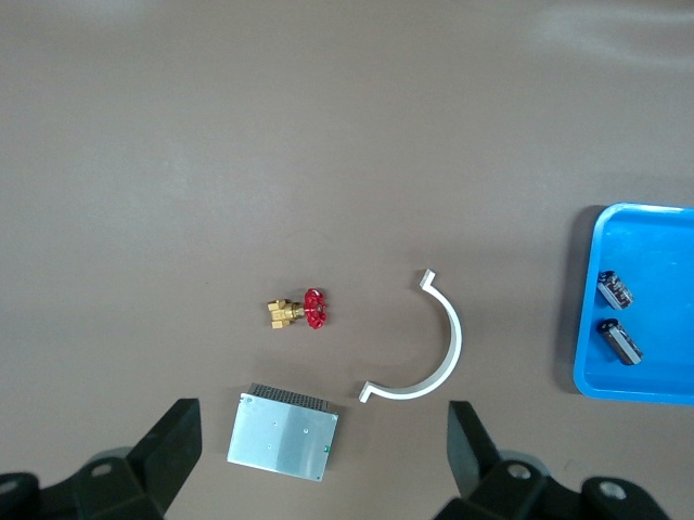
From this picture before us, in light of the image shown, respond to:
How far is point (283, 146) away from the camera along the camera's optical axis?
21.65 inches

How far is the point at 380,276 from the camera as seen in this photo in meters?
0.57

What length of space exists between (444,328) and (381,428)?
0.547 feet

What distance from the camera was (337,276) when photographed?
0.57 metres

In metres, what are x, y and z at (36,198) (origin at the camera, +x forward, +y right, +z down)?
(0.551, -0.415, -0.087)

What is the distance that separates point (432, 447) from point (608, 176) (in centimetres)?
44.7

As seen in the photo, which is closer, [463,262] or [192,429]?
[192,429]

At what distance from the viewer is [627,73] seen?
0.55 meters

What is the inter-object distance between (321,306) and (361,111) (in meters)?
0.26

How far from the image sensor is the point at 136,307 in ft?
1.86

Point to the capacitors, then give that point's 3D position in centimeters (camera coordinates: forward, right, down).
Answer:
(617, 290), at (54.5, 34.9, 3.4)

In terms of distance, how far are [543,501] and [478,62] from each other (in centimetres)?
56.4

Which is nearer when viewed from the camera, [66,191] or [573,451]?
[66,191]

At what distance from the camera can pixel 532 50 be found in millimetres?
545

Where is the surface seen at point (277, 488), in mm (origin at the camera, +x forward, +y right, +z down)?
(596, -105, 319)

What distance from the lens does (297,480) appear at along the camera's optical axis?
59.6 cm

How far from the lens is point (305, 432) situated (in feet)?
1.80

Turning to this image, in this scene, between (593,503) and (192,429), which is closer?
(593,503)
